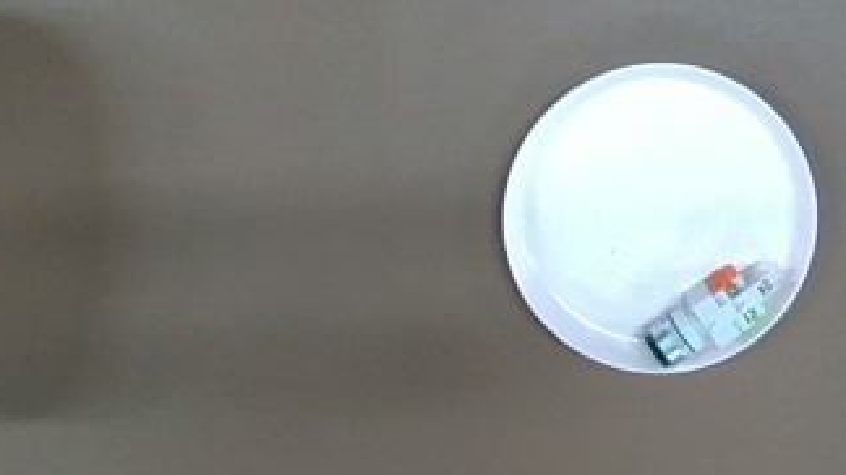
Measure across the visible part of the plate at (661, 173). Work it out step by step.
Physical size ≈ 18.6 cm
Opposite edges: (502, 219), (815, 219)
Size in the image = 815 − 502 = 313 px
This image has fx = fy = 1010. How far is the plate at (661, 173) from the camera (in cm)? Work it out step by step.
Depth = focal length × physical size / size in the image = 1010 × 18.6 / 313 = 60.0 cm
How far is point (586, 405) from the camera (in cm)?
62.7
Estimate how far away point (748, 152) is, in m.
0.604
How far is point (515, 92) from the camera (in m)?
0.604
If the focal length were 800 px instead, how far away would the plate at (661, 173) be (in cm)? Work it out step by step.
Depth = focal length × physical size / size in the image = 800 × 18.6 / 313 = 47.5 cm
